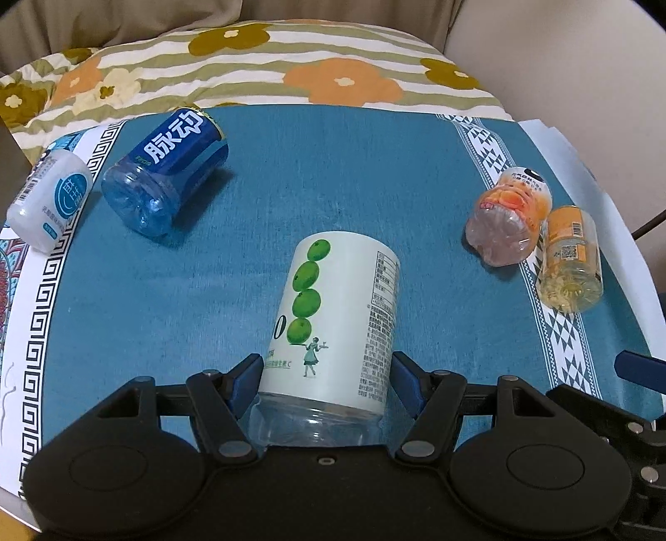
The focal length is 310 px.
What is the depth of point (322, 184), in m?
0.246
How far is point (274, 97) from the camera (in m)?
0.590
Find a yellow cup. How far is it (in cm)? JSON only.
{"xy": [570, 258], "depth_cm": 18.6}
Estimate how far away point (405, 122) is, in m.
0.302
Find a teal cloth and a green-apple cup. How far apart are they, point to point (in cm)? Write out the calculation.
Teal cloth: pixel (333, 175), depth ≈ 25.2 cm
Green-apple cup: pixel (337, 321), depth ≈ 12.7 cm
Gap in the image plane ≈ 10.9 cm
Depth gap = 25.2 − 12.7 = 12.5 cm
Straight-line distance = √(gap in the image plane² + depth gap²) = √(10.9² + 12.5²) = 16.6 cm
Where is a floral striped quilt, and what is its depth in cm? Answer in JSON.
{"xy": [291, 67], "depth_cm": 65.1}
